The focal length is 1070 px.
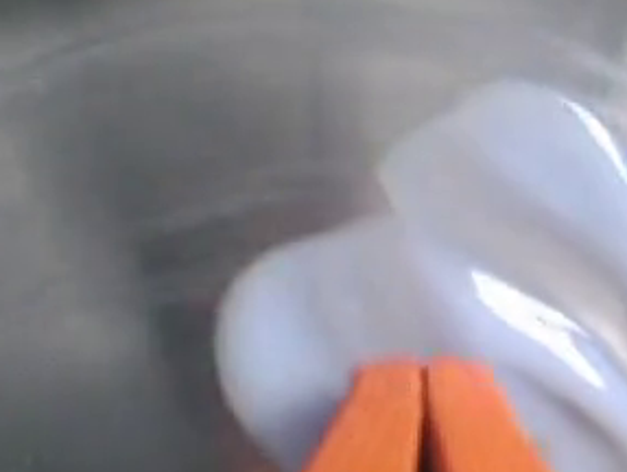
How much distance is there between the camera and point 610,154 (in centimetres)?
12.2

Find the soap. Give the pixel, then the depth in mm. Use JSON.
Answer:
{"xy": [545, 232], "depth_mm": 122}

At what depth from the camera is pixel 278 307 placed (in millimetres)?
122

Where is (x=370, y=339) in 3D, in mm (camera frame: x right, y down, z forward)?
(6, 12, 122)

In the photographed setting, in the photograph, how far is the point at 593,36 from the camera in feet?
0.397

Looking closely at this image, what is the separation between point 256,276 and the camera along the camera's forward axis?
0.122 meters

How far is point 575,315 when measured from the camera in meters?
0.123

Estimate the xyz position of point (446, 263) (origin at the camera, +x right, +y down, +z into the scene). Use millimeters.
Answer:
(15, 3, 122)

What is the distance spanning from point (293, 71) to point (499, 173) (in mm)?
26

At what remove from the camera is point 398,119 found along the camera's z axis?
0.122m

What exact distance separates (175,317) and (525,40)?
5.0cm

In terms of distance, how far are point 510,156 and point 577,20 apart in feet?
0.058

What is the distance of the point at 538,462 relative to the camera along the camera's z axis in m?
0.095

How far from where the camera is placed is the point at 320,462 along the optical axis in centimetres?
9.4
